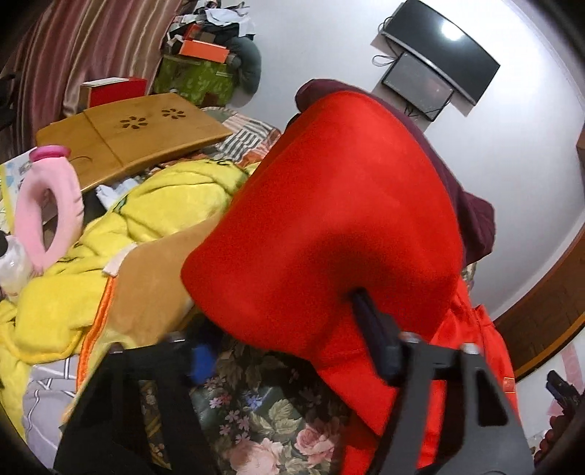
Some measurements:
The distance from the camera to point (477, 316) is 32.6 cm.
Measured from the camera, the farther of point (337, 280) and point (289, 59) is point (289, 59).
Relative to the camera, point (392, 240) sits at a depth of 9.4 cm.
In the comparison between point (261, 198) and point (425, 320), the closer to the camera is point (261, 198).
